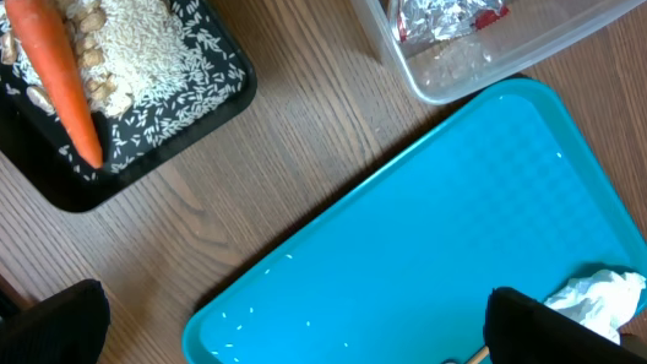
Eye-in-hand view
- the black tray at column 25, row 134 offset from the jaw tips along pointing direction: 21.6 centimetres
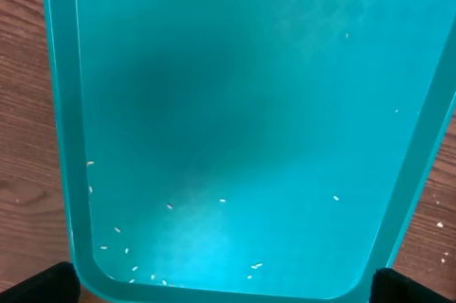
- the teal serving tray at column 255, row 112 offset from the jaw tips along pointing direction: 17.2 centimetres
